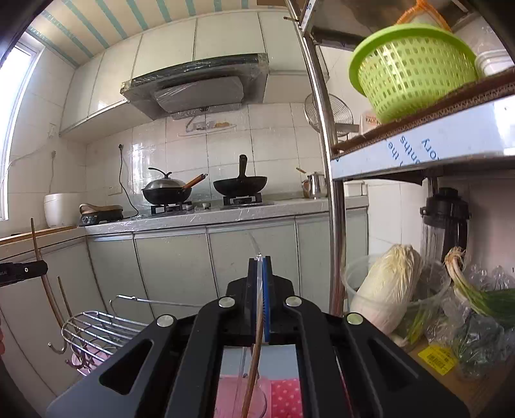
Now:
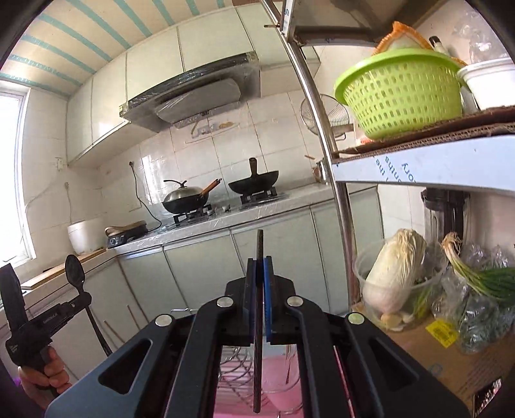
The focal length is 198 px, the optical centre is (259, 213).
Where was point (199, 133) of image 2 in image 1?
[194, 128]
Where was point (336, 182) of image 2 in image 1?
[333, 181]
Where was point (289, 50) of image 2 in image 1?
[303, 45]
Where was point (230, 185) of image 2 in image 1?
[215, 184]
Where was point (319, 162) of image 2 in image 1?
[311, 176]
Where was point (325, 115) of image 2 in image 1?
[330, 110]
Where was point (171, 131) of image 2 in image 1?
[167, 120]
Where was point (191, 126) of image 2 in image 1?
[187, 119]
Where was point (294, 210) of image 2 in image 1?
[277, 218]
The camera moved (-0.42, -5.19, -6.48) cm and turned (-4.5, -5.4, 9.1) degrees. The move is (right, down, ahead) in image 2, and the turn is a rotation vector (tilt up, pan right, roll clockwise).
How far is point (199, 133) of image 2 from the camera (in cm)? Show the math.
Same point in image 1: (194, 128)
Lens distortion: too large to triangulate
Depth ≈ 140.0 cm
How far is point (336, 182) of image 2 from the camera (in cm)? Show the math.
Same point in image 1: (333, 181)
Lens distortion: too large to triangulate
Depth ≈ 43.0 cm
